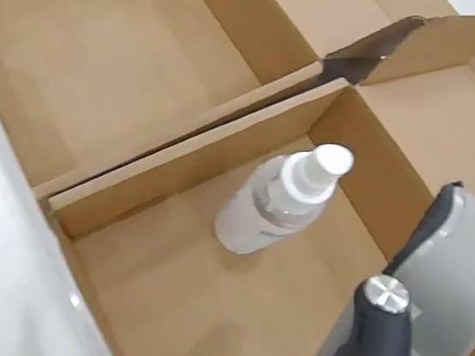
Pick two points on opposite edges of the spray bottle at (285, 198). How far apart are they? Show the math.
True span ≈ 3.9 cm
Edges: (267, 161), (301, 230)
Span in the image = √((301 − 267)² + (230 − 161)²) = 77 px
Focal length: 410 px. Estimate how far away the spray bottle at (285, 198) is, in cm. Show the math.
Distance from the camera = focal length × true span / span in the image = 410 × 3.9 / 77 = 20.8 cm
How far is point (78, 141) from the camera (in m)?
0.303
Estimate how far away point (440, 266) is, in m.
0.086
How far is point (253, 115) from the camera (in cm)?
25.2
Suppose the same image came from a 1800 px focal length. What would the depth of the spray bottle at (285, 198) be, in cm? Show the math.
Distance from the camera = focal length × true span / span in the image = 1800 × 3.9 / 77 = 91.2 cm
